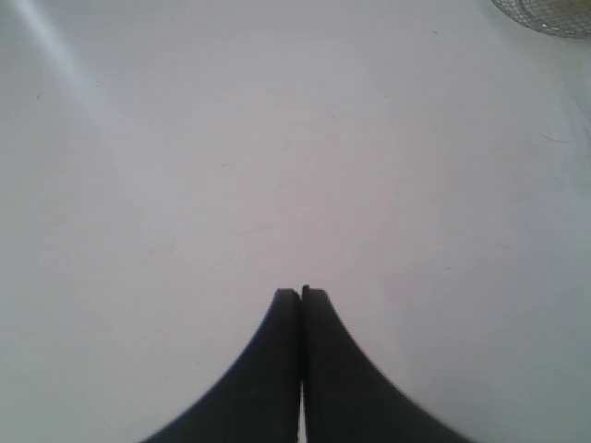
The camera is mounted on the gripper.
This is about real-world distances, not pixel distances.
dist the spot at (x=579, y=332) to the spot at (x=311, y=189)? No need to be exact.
about 0.16 m
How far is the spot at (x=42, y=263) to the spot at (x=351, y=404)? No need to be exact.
about 0.28 m
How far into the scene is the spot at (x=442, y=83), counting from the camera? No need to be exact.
about 0.33 m
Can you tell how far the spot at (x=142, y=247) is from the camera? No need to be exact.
about 0.28 m
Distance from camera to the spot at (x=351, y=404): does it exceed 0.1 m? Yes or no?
no
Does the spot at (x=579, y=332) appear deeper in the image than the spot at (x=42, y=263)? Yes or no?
no
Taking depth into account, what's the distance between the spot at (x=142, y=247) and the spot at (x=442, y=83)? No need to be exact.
about 0.24 m
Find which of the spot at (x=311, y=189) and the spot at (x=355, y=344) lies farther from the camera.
the spot at (x=311, y=189)
